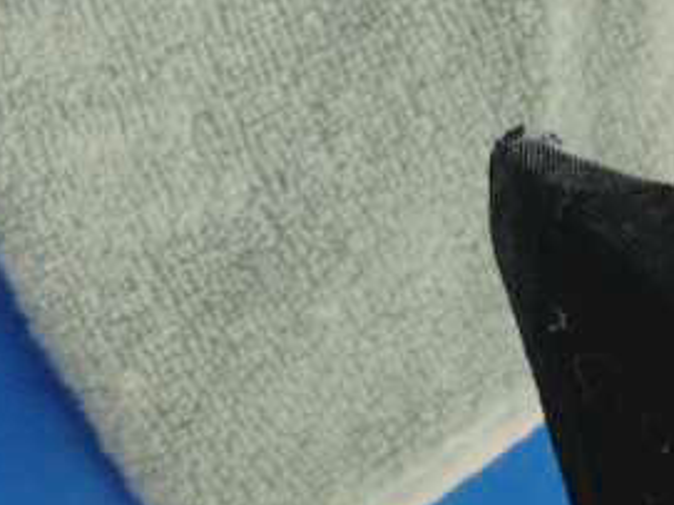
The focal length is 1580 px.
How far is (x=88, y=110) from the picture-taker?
0.820 ft

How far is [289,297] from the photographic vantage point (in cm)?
26.6

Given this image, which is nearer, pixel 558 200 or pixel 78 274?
pixel 558 200

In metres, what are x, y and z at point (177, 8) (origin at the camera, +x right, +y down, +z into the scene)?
(-0.025, -0.039, 0.251)

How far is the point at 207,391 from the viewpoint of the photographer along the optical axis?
266 millimetres

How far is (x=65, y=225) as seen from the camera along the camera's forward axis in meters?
0.253

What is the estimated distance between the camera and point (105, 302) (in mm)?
257

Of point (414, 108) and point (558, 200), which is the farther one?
point (414, 108)

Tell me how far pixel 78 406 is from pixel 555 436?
138 millimetres

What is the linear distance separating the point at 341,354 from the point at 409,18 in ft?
0.189

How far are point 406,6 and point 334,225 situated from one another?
0.126 feet

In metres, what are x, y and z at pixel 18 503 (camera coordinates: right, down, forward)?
(-0.054, 0.043, 0.270)

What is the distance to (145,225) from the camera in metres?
0.257

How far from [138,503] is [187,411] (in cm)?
2.3

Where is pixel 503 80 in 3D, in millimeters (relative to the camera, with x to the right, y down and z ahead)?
(28, -29, 268)

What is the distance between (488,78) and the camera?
10.51 inches

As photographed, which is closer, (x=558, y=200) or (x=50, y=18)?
(x=558, y=200)

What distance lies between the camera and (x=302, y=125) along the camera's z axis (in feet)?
0.855

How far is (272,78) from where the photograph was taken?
258 millimetres

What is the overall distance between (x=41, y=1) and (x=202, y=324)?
60 millimetres

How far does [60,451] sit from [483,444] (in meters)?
0.073
